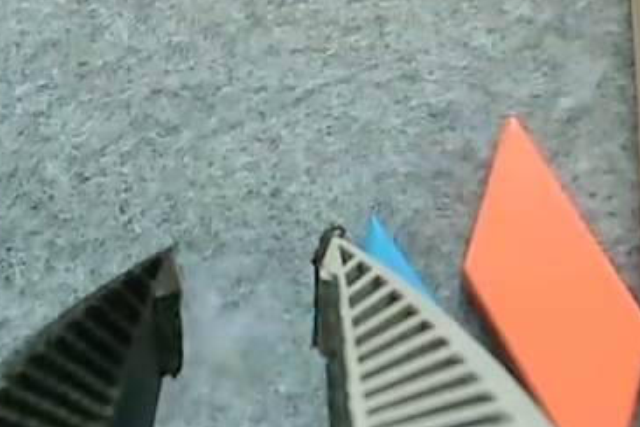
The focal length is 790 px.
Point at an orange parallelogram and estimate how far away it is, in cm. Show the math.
Position in the image: (556, 296)
Edges: (496, 345), (614, 267)
Span in pixels = sqrt((614 - 496)**2 + (345 - 267)**2) = 141 px
Real span ~ 2.6 cm
Depth = focal length * real span / span in pixels = 790 * 2.6 / 141 = 14.6 cm
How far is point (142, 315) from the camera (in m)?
0.115
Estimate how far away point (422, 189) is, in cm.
16.7
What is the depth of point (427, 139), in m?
0.171
